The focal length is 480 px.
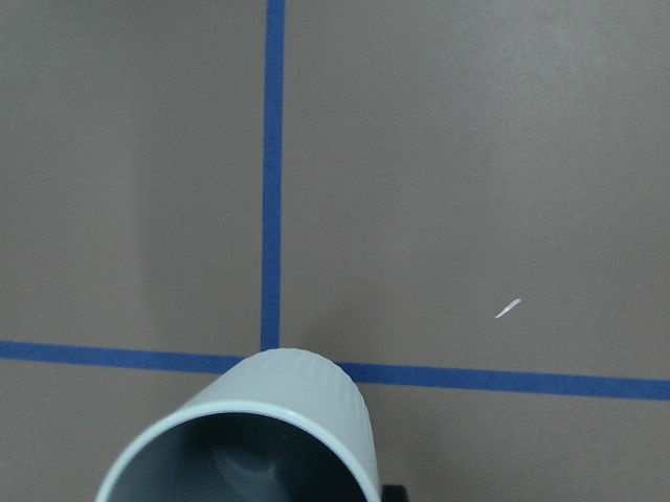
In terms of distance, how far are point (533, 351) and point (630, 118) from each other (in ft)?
0.405

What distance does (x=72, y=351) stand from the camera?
264 mm

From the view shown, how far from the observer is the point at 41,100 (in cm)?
26.9

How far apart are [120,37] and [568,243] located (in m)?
0.260

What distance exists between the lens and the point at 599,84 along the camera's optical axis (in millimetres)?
237

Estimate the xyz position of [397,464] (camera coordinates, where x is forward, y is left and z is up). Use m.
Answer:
(0.244, -0.031, -0.109)

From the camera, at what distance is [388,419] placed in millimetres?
245

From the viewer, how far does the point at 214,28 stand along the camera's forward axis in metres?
0.259

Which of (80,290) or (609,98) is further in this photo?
(80,290)

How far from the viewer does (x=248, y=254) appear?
0.255 metres

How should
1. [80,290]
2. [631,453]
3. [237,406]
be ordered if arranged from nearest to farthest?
[237,406]
[631,453]
[80,290]

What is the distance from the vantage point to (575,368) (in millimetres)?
236

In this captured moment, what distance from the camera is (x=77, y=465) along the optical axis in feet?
0.860

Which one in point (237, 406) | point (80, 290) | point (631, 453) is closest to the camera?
point (237, 406)

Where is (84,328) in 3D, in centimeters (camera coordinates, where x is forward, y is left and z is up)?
(26.4, 13.7, -4.3)

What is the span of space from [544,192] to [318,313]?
12.8 centimetres

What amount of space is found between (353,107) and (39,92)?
0.177 metres

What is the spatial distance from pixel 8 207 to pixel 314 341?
0.187 meters

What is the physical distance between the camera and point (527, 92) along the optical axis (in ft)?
0.790

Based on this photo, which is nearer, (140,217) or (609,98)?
(609,98)

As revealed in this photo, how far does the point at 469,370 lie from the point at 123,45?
0.829 feet

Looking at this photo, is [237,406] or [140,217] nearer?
[237,406]

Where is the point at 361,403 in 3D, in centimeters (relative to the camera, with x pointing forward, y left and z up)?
(20.2, -1.1, -6.4)
